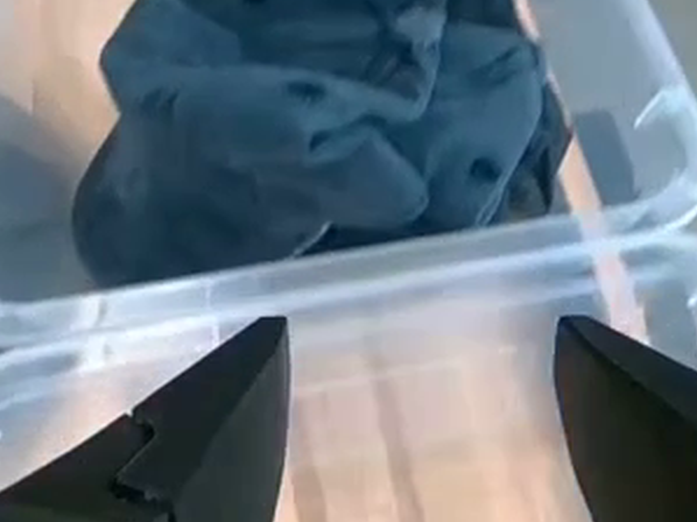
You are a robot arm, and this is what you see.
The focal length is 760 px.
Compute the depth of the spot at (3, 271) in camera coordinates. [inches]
about 9.7 in
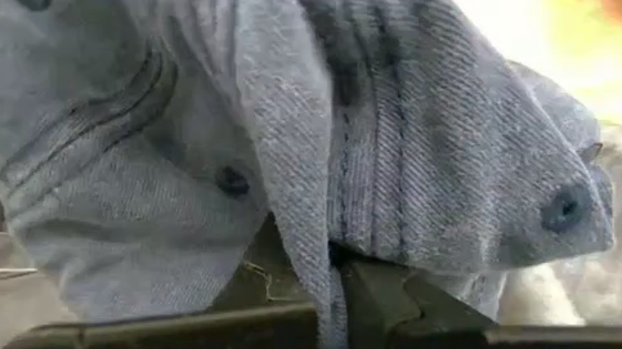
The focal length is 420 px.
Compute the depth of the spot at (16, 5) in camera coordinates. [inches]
about 4.1 in
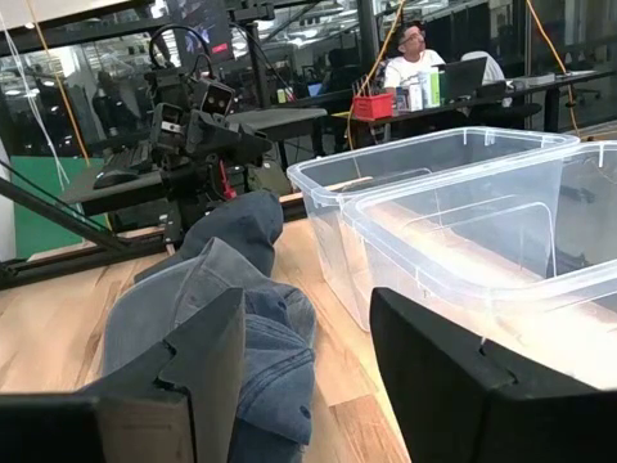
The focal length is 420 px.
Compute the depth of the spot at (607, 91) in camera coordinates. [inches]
about 184.3 in
